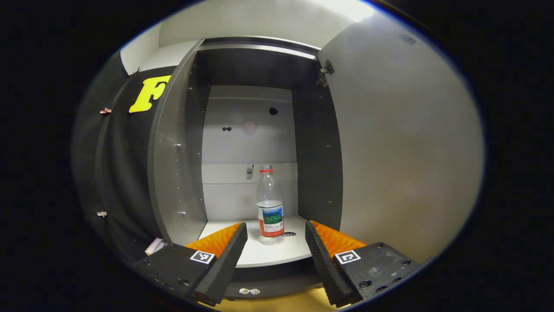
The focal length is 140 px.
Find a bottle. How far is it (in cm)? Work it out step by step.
Pixel: (269, 206)
Endpoints: (256, 203), (282, 201)
Size in the image = sqrt((282 - 256)**2 + (203 - 201)**2) = 26 px
True size ~ 5.8 cm
Distance = focal length * true size / size in the image = 140 * 5.8 / 26 = 31.2 cm
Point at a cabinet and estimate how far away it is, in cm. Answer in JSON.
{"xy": [181, 165], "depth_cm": 25.9}
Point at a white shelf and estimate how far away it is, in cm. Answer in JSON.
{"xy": [268, 251], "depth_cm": 25.2}
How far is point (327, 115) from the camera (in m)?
0.32
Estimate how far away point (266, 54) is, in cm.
28.3
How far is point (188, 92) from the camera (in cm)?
25.2
